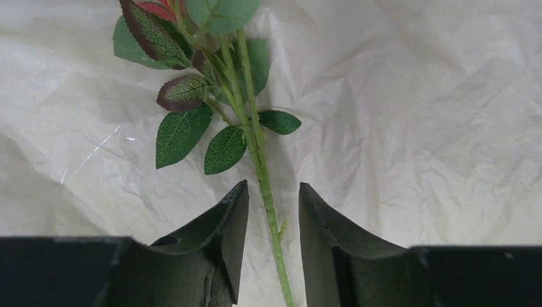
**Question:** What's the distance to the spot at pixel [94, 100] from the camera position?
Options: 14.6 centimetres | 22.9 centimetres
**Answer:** 14.6 centimetres

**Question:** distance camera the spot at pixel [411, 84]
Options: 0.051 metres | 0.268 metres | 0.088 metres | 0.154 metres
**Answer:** 0.154 metres

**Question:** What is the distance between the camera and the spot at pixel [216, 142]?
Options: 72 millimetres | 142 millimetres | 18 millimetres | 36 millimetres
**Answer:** 142 millimetres

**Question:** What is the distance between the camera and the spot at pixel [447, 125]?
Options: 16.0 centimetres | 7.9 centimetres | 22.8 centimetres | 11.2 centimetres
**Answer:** 16.0 centimetres

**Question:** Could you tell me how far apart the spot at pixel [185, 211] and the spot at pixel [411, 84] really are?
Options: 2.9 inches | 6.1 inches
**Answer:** 6.1 inches

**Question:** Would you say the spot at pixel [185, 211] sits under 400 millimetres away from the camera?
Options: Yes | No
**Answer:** Yes

